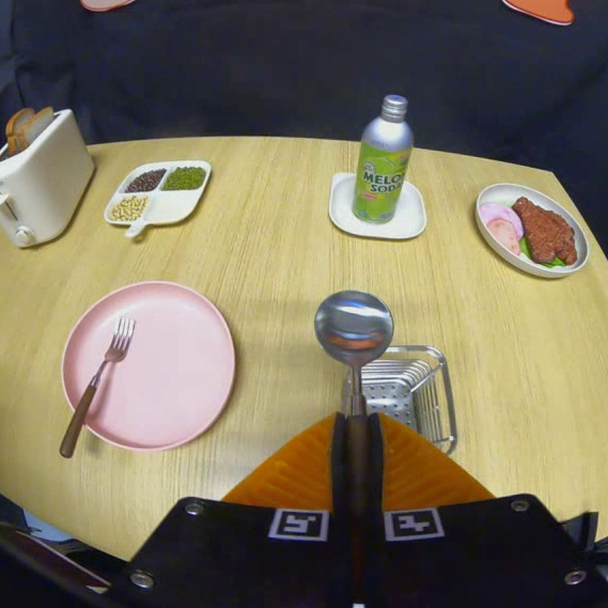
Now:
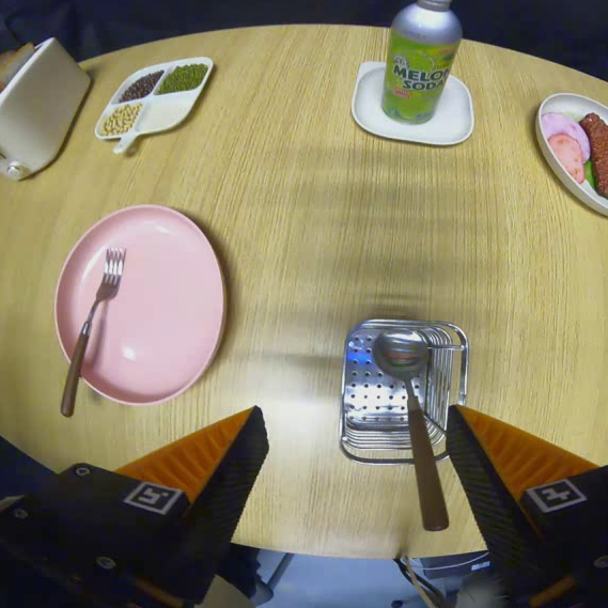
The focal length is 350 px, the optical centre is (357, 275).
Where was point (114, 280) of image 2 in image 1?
[123, 344]
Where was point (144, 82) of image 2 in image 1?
[148, 178]
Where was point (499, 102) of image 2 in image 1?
[445, 199]
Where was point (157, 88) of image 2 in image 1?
[161, 184]
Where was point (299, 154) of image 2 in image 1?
[288, 248]
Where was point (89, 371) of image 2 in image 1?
[92, 419]
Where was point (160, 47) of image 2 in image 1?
[161, 145]
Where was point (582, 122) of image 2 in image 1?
[514, 206]
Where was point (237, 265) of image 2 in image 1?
[242, 338]
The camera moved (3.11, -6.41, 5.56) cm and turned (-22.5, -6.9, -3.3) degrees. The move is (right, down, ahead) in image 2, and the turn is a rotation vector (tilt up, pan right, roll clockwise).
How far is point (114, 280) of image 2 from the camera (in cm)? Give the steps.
Same point in image 1: (123, 344)
Lens distortion: too large to triangulate
Depth: about 29.3 cm
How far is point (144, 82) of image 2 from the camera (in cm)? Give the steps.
Same point in image 1: (148, 178)
Lens distortion: too large to triangulate
Depth: about 34.9 cm
